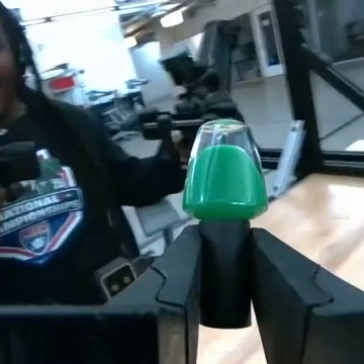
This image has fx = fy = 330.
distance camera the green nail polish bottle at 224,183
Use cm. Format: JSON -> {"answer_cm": 9.5}
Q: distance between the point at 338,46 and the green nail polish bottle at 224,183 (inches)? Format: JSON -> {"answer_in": 192.6}
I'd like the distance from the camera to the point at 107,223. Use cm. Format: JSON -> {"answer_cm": 60.9}
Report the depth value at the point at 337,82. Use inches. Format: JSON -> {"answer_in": 20.9}
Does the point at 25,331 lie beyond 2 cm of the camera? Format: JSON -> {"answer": true}
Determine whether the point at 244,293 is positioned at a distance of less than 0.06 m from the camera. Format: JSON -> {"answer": false}
